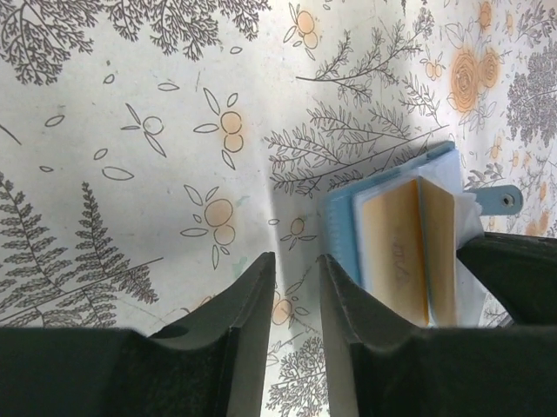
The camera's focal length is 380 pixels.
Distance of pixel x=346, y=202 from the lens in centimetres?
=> 15.5 cm
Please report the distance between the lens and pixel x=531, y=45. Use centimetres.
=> 32.6 cm
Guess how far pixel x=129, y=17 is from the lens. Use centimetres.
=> 12.6 cm
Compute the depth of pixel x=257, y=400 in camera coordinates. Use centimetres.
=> 9.7 cm
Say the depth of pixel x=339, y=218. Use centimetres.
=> 15.6 cm
